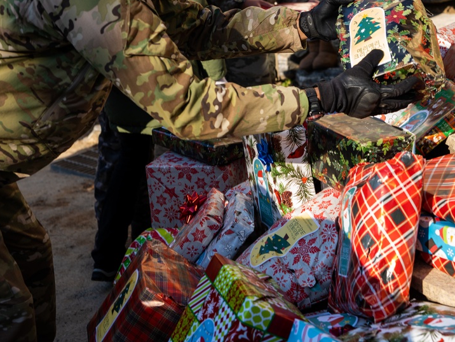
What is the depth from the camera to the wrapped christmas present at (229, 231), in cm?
228.7
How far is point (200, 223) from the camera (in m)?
2.318
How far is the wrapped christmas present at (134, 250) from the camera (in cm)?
240.0
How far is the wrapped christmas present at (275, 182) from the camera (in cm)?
229.7
